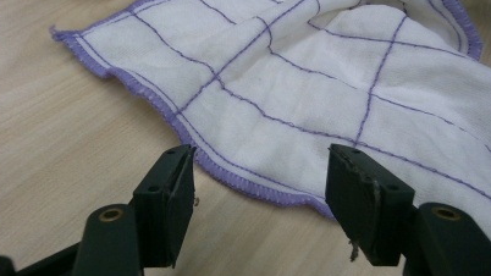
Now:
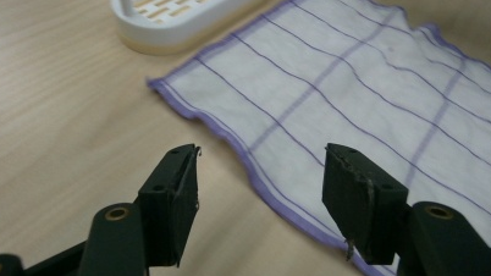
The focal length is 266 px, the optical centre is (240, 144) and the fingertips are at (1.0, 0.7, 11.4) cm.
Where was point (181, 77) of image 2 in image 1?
[101, 29]
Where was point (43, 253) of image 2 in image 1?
out of view
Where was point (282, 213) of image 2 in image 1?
[223, 178]
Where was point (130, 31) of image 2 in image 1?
out of view
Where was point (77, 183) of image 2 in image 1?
out of view
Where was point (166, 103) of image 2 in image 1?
[78, 58]
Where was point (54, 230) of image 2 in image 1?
out of view
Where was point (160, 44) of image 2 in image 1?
out of view
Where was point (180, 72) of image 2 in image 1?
[102, 25]
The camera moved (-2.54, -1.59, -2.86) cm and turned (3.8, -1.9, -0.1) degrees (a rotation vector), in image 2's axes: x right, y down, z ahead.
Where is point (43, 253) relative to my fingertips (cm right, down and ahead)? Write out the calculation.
Same point in image 1: out of view, so can't triangulate
Depth ≈ 12.8 cm
Right of the camera = (x - centre x) * depth / focal length = (43 - 240) * 12.8 / 266 = -9.5 cm
Down from the camera = (y - centre y) * depth / focal length = (253 - 144) * 12.8 / 266 = 5.2 cm
From the fingertips = (right, down, depth) - fingertips = (-9.5, 5.2, 12.8) - (1.0, 0.7, 11.4) = (-10.5, 4.5, 1.4) cm
Between the fingers? no
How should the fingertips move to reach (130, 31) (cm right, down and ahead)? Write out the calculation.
Same point in image 1: out of view, so can't triangulate
Depth ≈ 19.6 cm
Right of the camera = (x - centre x) * depth / focal length = (130 - 240) * 19.6 / 266 = -8.1 cm
Down from the camera = (y - centre y) * depth / focal length = (31 - 144) * 19.6 / 266 = -8.3 cm
From the fingertips = (right, down, depth) - fingertips = (-8.1, -8.3, 19.6) - (1.0, 0.7, 11.4) = (-9.1, -9.0, 8.2) cm
Between the fingers? no
